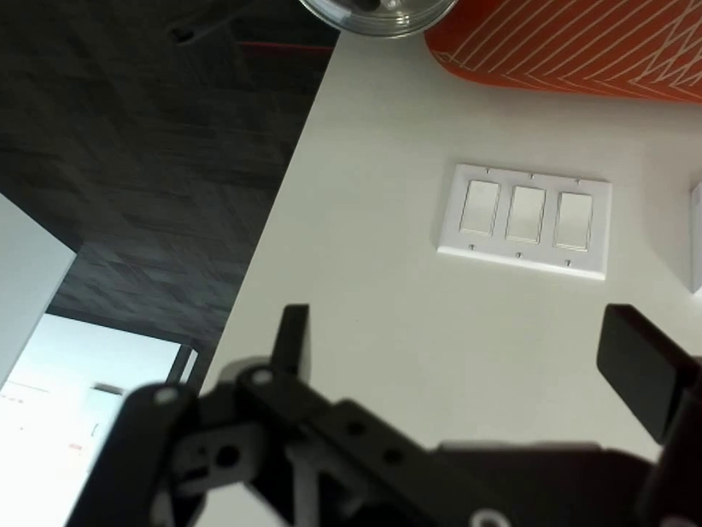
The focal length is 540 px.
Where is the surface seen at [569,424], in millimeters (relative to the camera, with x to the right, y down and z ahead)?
(187, 138, 459)

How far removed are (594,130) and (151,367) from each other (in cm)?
530.4

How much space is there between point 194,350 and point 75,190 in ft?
9.652

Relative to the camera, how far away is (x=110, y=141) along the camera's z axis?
8.879 ft

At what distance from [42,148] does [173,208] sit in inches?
29.73

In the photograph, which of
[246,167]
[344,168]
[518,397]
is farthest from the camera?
[246,167]

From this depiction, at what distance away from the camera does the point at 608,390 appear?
469mm

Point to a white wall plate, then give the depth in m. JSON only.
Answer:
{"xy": [544, 257], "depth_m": 0.527}

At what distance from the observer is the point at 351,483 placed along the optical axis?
8.3 centimetres

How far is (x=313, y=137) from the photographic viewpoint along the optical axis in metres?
0.635

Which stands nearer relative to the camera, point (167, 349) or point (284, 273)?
point (284, 273)

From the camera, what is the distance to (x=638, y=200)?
546 mm

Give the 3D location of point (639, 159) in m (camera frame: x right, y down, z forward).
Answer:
(0.304, -0.110, 0.567)

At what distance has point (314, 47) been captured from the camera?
1.775 metres

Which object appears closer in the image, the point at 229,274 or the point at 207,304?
the point at 229,274

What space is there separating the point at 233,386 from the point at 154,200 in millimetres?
3274

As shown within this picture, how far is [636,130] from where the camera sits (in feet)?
1.913

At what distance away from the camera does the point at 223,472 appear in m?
0.114
